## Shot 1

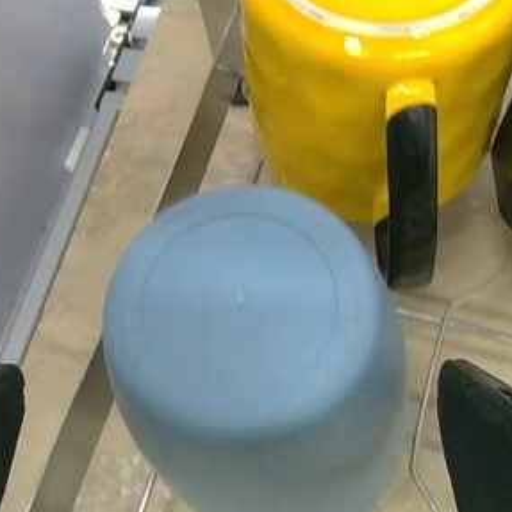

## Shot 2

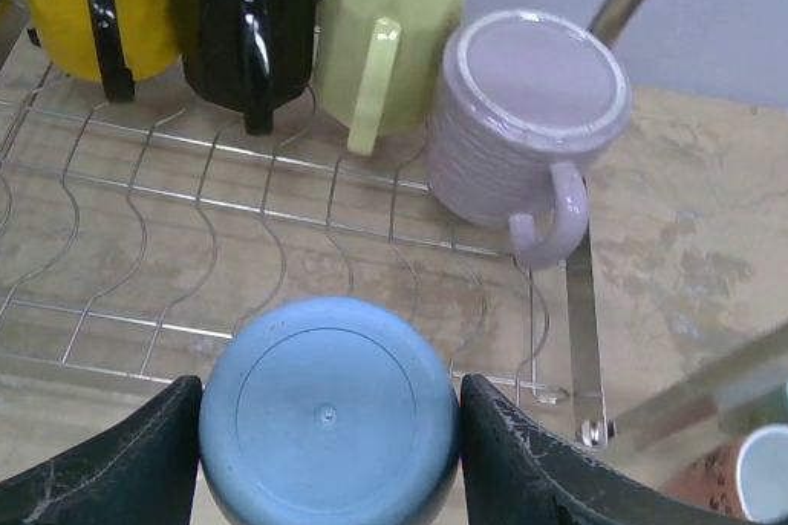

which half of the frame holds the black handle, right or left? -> left
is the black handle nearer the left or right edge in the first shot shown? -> right
